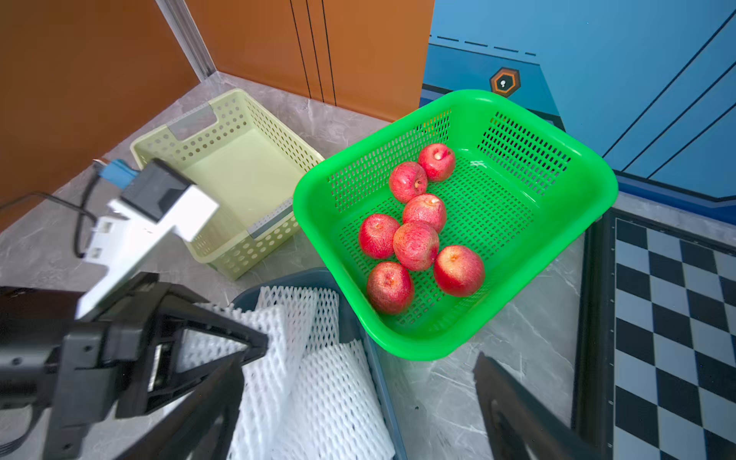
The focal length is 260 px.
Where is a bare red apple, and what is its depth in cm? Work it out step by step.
Pixel: (458, 265)
Opposite edges: (435, 263), (484, 279)
Size in the image = sqrt((484 - 435)^2 + (279 - 263)^2) = 52 px
Real size: about 6.0 cm
Distance from the camera = focal length * real size / size in the image = 260 * 6.0 / 52 = 30.0 cm
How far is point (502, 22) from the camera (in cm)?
37.2
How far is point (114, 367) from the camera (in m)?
0.141
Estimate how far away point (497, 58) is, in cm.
40.5
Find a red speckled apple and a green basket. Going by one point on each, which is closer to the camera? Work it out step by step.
Red speckled apple: at (415, 237), depth: about 31.7 cm
Green basket: at (530, 187), depth: about 42.3 cm
Depths: 31.7 < 42.3
Answer: red speckled apple
